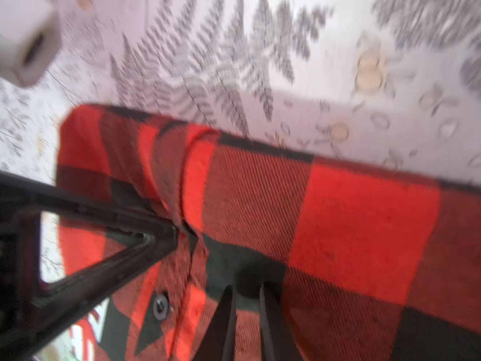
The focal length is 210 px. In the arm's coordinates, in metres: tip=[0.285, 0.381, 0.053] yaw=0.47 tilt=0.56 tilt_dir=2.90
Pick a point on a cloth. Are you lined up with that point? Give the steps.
Cloth: at (403, 262)
Spot straight below the gripper: (246, 298)
Gap right in the image ≈ 0.057 m
Gap up in the image ≈ 0.027 m
Image right, in the arm's axes = (cos(yaw), sin(yaw)) = (cos(0.47), sin(0.47)) = (0.892, 0.453)
Image up, in the arm's axes = (-sin(yaw), cos(yaw)) = (-0.453, 0.892)
Move = gap right · image right + gap up · image up = 0.057 · (0.892, 0.453) + 0.027 · (-0.453, 0.892) = (0.039, 0.050) m
Target = tip + move = (0.285, 0.381) + (0.039, 0.050) = (0.324, 0.431) m
Length of the move = √(0.039² + 0.050²) = 0.063 m
Lined up (within 0.02 m)? 0.063 ≥ 0.02, so no
